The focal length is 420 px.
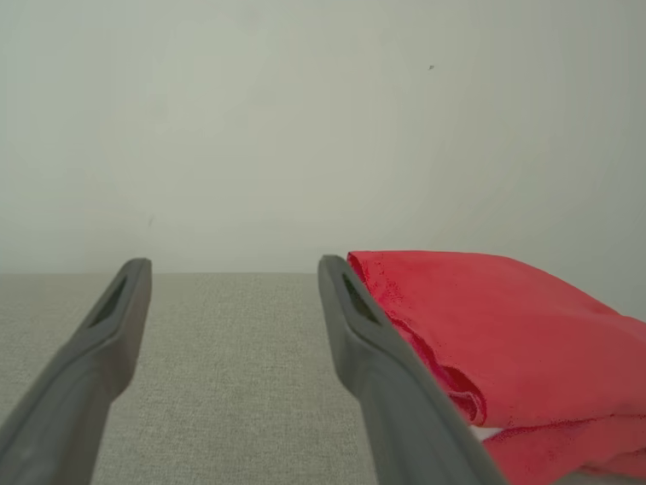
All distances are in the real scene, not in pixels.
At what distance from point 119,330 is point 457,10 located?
58.0 centimetres

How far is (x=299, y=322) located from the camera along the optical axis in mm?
367

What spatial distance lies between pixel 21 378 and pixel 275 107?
1.407ft

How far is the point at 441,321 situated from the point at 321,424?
0.10 m

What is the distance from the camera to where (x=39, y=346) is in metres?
0.30

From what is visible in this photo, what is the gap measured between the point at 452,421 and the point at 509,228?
632mm

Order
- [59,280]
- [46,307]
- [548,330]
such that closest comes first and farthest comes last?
[548,330] → [46,307] → [59,280]

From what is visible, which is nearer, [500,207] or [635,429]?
[635,429]

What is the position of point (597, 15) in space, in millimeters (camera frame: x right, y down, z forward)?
(322, -269, 555)

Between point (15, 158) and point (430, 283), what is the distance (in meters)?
0.58

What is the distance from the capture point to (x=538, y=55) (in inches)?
22.31

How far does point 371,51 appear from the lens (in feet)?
1.78

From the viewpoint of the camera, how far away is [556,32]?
55.8cm

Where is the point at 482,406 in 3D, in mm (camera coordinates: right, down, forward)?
(76, 79, 215)

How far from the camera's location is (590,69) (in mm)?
580

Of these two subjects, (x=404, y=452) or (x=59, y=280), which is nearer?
(x=404, y=452)

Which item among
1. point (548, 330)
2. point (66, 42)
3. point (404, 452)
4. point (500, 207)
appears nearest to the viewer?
point (404, 452)

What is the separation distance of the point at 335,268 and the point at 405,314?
0.660ft

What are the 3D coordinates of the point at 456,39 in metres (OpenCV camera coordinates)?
(0.158, -0.247, 0.550)

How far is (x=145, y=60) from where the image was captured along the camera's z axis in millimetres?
515

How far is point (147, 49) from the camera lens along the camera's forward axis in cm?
51.1

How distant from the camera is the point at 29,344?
304 millimetres

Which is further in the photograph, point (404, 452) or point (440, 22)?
point (440, 22)
